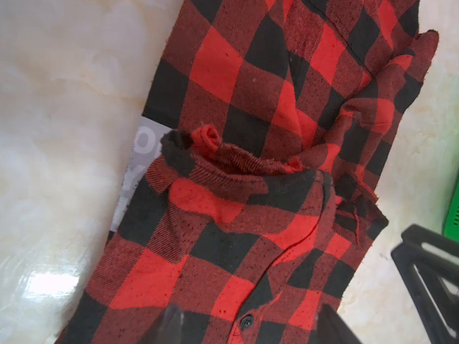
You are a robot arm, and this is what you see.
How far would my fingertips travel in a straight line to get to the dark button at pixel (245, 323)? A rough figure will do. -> about 13 centimeters
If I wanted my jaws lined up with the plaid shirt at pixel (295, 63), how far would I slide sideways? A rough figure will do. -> right 5 centimeters
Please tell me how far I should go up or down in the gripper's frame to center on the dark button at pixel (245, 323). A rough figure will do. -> down 11 centimeters
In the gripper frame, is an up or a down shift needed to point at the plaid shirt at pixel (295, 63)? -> up
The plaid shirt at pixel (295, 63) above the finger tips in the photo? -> yes
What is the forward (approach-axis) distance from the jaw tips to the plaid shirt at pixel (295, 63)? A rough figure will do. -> about 18 centimeters
